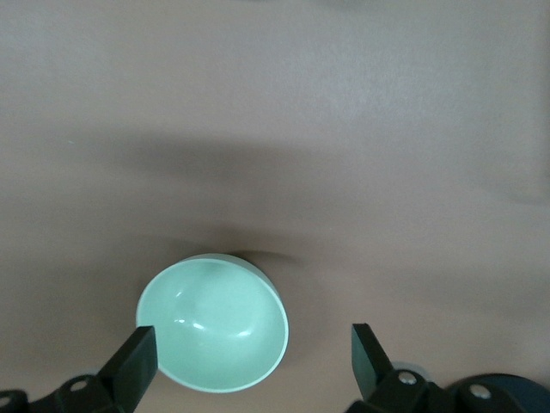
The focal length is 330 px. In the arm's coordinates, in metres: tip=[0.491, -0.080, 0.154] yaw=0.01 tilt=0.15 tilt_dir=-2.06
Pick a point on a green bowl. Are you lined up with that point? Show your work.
Green bowl: pixel (215, 309)
Where the gripper would land: (275, 229)
Gap right in the image ~ -0.064 m
Gap up in the image ~ -0.085 m
Image right, in the arm's axes = (cos(yaw), sin(yaw)) = (cos(0.01), sin(0.01)) = (1.000, 0.010)
Image up, in the arm's axes = (-sin(yaw), cos(yaw)) = (-0.010, 1.000)
Move = gap right * image right + gap up * image up = -0.064 * (1.000, 0.010) + (-0.085) * (-0.010, 1.000) = (-0.063, -0.086) m
Goal = tip + move = (0.491, -0.080) + (-0.063, -0.086) = (0.428, -0.166) m
Length of the move = sqrt((-0.063)**2 + (-0.086)**2) = 0.107 m
Lined up (within 0.02 m)? 0.107 >= 0.02, so no
